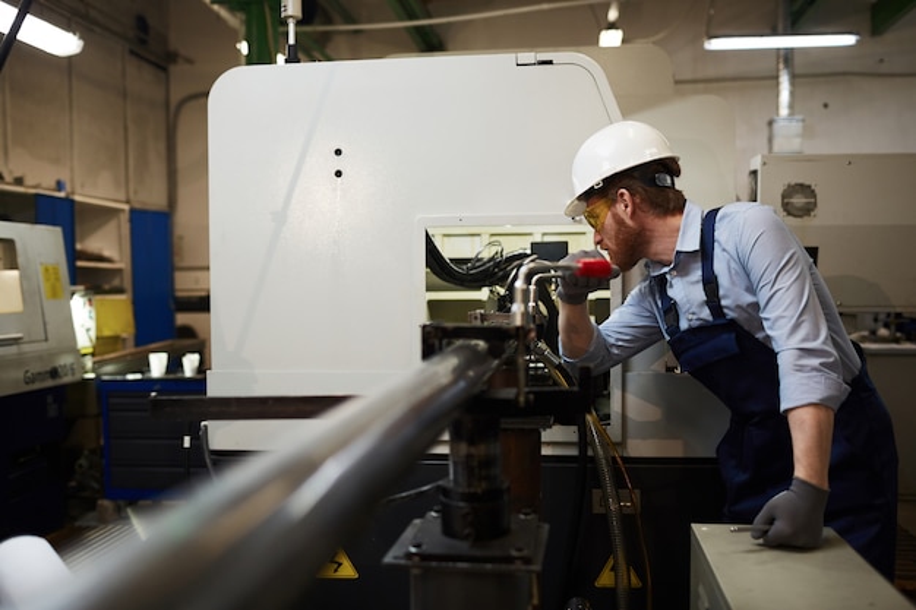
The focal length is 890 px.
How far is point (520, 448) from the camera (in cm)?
163.3
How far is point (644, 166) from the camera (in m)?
2.05
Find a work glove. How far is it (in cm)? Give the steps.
Location: (793, 517)
Edges: (754, 539), (828, 492)
Span in pixels = √((828 - 754)² + (539 - 492)²) = 88 px
Actual span ≈ 16.2 cm
Depth = focal length · actual span / span in pixels = 890 · 16.2 / 88 = 163.8 cm
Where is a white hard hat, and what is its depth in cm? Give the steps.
Location: (613, 157)
Edges: (565, 211), (656, 129)
Span in pixels = √((656 - 565)² + (211 - 129)²) = 122 px
Actual span ≈ 28.1 cm
Depth = focal length · actual span / span in pixels = 890 · 28.1 / 122 = 205.0 cm
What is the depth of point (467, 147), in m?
2.29
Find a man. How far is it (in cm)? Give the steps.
Location: (738, 345)
Edges: (588, 139), (891, 578)
Span in pixels = √((891 - 588)² + (578 - 139)²) = 533 px
Actual span ≈ 115.4 cm
Depth = focal length · actual span / span in pixels = 890 · 115.4 / 533 = 192.7 cm
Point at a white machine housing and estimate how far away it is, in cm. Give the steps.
Location: (392, 183)
Edges: (212, 271), (722, 108)
Span in pixels = √((722 - 212)² + (271 - 108)²) = 535 px
Actual span ≈ 138.8 cm
Depth = focal length · actual span / span in pixels = 890 · 138.8 / 535 = 230.9 cm
